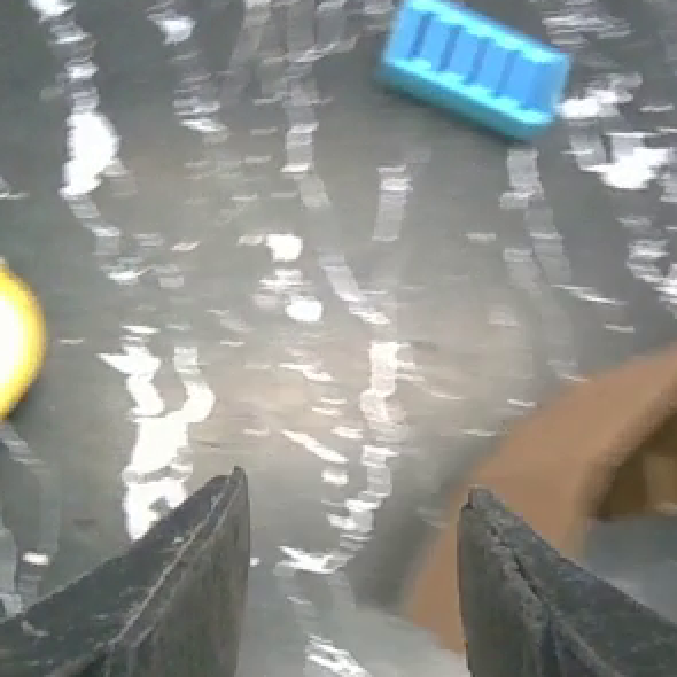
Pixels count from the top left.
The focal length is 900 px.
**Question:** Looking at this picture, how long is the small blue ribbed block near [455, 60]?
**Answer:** Approx. 6.4 centimeters

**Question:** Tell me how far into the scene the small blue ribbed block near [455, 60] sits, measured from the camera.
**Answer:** Approx. 30.9 centimeters

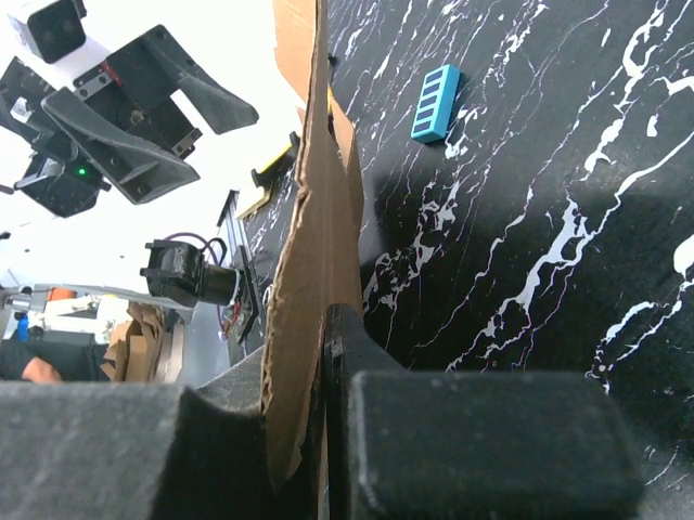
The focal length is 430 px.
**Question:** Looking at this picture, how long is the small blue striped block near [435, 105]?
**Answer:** Approx. 6.3 centimeters

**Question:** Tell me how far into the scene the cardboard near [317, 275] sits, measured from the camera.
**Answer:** Approx. 10.1 centimeters

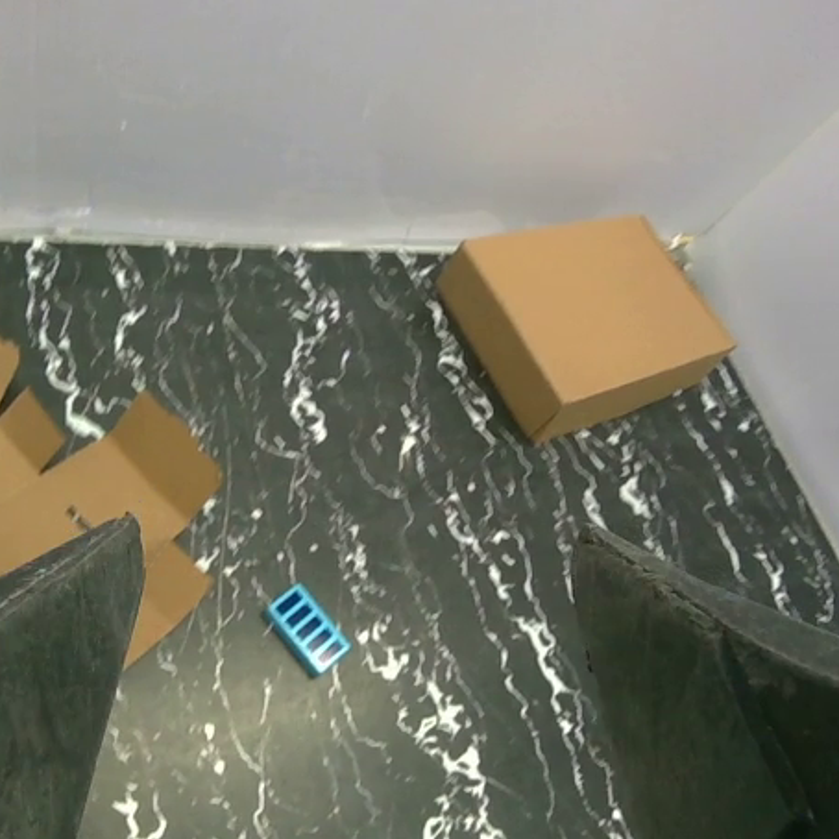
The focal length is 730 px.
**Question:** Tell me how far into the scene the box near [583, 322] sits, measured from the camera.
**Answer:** Approx. 67.3 centimeters

